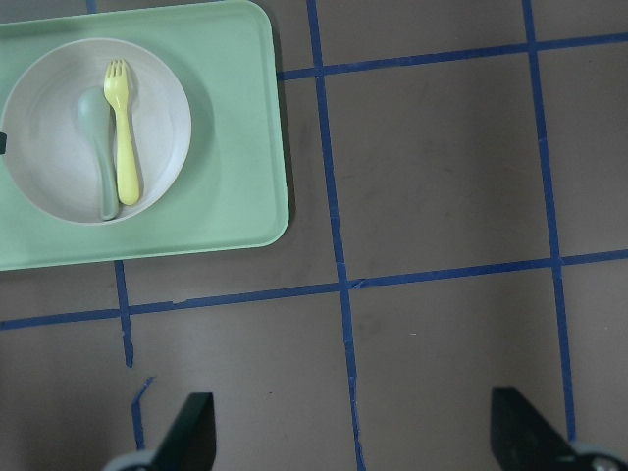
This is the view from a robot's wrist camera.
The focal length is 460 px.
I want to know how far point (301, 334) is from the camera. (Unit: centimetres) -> 50.9
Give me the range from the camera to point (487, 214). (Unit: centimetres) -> 50.5
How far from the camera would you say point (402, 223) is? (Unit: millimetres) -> 505
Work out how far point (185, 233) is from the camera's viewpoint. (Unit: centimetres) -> 50.5
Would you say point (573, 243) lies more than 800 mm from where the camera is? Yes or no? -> No
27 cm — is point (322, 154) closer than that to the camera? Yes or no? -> No
